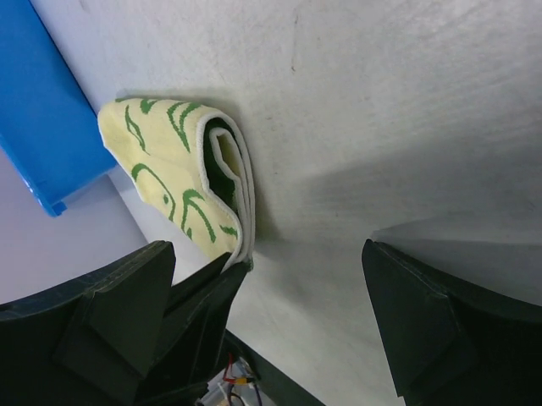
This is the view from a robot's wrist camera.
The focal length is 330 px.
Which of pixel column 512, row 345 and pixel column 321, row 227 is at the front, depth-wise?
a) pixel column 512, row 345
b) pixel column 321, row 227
a) pixel column 512, row 345
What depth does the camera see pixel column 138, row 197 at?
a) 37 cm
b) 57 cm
b) 57 cm
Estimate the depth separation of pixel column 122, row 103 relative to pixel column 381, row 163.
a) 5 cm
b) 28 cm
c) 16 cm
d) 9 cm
c) 16 cm
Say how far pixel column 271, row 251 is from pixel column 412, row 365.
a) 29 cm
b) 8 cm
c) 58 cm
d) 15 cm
d) 15 cm
